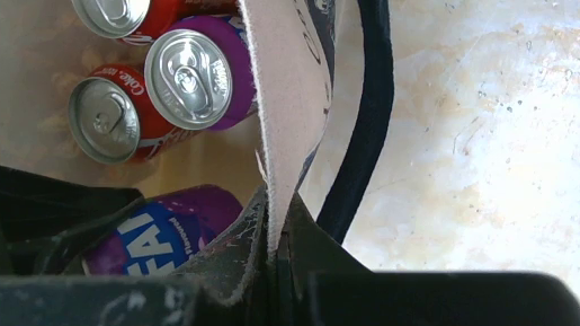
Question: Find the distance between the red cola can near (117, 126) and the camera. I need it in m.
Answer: 0.258m, roughly.

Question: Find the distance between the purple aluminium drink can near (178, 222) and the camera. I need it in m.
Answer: 0.249m, roughly.

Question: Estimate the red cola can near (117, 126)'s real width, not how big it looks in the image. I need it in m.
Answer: I'd estimate 0.060m.

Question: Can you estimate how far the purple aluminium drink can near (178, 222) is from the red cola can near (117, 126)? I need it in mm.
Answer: Just about 66mm.

